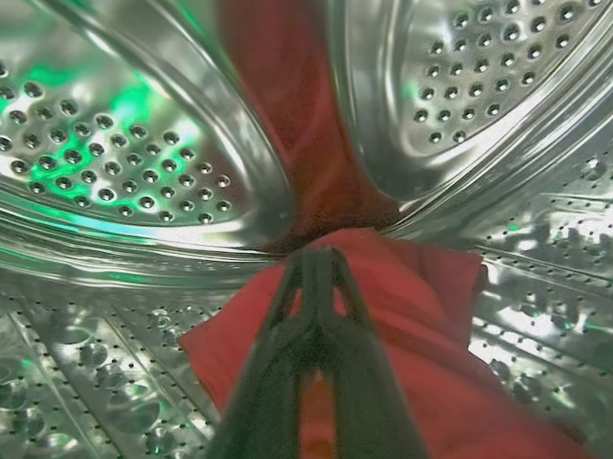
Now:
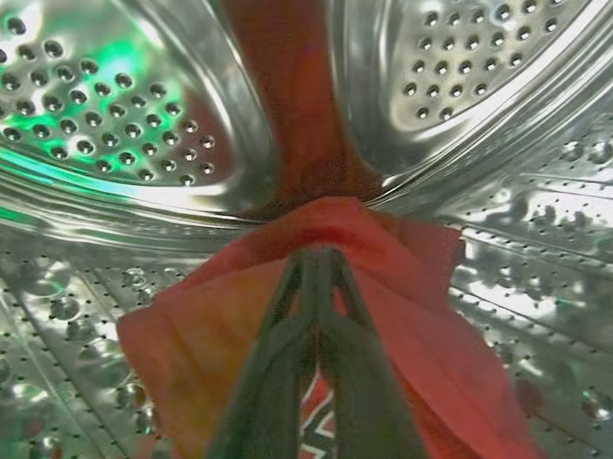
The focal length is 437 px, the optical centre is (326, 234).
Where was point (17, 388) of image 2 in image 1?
[51, 438]
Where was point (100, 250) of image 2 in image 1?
[126, 293]
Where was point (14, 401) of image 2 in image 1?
[49, 449]
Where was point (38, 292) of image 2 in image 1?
[68, 339]
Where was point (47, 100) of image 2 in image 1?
[67, 154]
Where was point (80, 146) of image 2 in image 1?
[101, 194]
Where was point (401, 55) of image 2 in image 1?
[408, 83]
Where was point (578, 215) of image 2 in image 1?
[602, 237]
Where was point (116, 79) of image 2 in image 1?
[130, 130]
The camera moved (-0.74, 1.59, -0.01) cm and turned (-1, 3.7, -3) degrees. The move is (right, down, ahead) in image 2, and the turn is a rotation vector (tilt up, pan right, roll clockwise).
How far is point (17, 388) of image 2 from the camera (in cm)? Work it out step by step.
Same point in image 1: (51, 438)
Lens distortion: too large to triangulate
Depth by eye: about 19.5 cm
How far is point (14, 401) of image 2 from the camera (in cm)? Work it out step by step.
Same point in image 1: (49, 449)
Lens distortion: too large to triangulate
Depth by eye: about 19.1 cm
